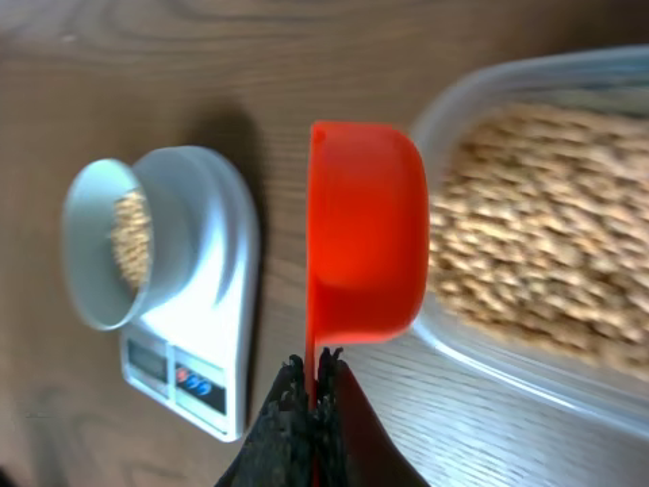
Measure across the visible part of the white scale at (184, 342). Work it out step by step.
Actual span ≈ 22.2 cm
Edge pixels: (180, 414), (202, 147)
Span in pixels = √((202 - 180)² + (414 - 147)²) = 268 px
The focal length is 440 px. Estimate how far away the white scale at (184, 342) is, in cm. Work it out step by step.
Depth = focal length · actual span / span in pixels = 440 · 22.2 / 268 = 36.4 cm
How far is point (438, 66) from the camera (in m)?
0.246
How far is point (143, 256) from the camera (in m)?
0.329
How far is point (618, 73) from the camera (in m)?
0.140
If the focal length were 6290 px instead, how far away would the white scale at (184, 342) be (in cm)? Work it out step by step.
Depth = focal length · actual span / span in pixels = 6290 · 22.2 / 268 = 521.0 cm
